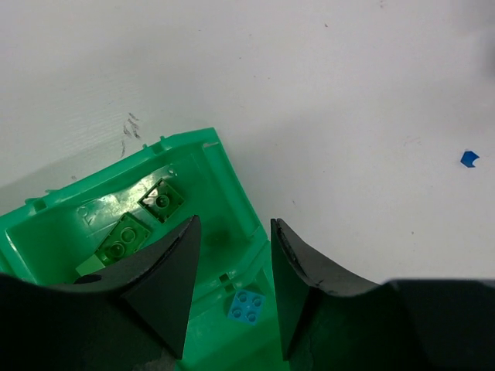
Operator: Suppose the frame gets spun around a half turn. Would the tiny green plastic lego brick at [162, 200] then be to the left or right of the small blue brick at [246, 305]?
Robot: right
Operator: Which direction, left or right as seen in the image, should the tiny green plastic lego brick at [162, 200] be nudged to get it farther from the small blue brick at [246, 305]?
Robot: left
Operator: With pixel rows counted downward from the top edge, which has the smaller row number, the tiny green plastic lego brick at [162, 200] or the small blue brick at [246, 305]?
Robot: the tiny green plastic lego brick
